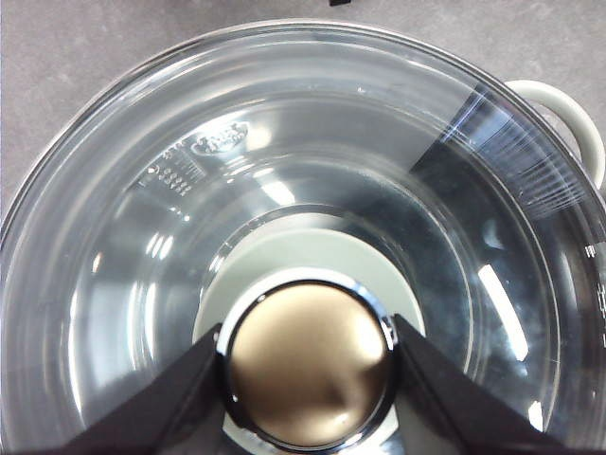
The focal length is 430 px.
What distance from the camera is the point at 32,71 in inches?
12.92

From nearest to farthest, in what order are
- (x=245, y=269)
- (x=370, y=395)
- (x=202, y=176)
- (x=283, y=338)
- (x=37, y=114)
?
(x=370, y=395) → (x=283, y=338) → (x=245, y=269) → (x=202, y=176) → (x=37, y=114)

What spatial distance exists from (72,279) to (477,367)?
0.647 feet

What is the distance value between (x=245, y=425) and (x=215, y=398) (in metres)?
0.030

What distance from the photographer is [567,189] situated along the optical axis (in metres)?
0.178

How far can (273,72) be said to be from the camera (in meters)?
0.188

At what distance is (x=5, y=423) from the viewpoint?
0.525 feet

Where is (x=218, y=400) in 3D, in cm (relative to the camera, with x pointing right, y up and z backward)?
(-2.3, -4.2, -10.3)

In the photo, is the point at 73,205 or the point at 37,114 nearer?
the point at 73,205

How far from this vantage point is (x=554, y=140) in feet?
0.577

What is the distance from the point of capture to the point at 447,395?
0.271ft

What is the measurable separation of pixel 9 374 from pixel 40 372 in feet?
0.040

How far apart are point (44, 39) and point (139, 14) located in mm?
76

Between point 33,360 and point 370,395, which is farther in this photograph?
point 33,360

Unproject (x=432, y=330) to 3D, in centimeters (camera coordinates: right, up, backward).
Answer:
(6.5, -5.7, -23.8)

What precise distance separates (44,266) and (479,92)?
19.5cm

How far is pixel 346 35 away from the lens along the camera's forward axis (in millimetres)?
180

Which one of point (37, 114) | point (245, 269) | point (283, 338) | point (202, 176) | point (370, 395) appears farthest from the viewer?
point (37, 114)

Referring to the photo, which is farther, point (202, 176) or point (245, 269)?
point (202, 176)

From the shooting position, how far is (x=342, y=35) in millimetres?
180

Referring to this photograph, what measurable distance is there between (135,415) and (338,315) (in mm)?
51

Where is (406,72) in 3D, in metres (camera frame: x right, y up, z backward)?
(0.039, 0.066, -0.184)

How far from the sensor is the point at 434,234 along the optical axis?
243mm
